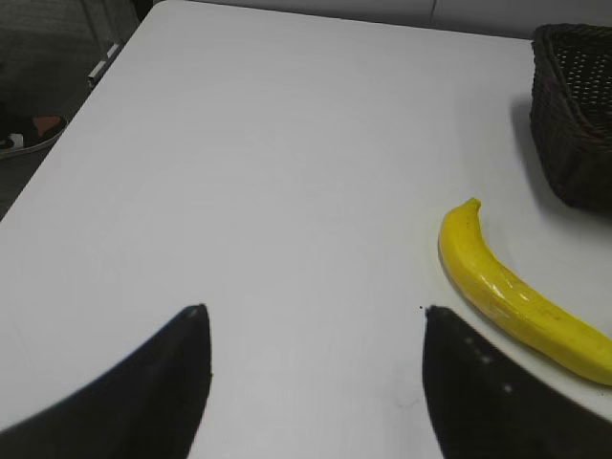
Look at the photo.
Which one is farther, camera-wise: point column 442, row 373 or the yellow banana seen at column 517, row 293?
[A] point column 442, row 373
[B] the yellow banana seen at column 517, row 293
B
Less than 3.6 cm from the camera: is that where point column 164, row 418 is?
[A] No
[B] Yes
A
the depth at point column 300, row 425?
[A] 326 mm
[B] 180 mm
A
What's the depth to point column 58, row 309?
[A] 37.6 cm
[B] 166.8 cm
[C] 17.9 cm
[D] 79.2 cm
A
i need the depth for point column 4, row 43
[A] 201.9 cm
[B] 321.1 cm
A
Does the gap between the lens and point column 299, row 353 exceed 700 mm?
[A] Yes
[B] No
B
